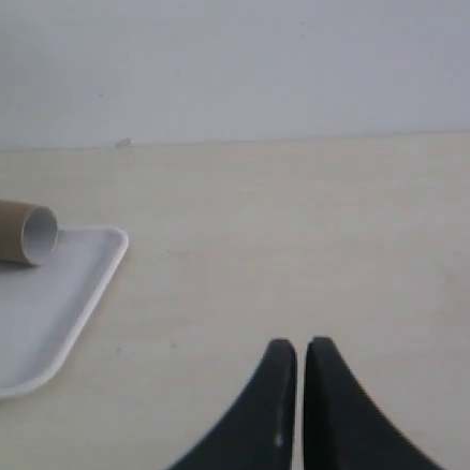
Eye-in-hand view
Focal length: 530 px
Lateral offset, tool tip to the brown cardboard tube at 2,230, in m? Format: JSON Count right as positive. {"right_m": -0.250}
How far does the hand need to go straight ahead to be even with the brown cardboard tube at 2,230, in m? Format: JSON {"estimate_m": 0.323}
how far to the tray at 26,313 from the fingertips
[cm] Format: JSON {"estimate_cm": 37.2}
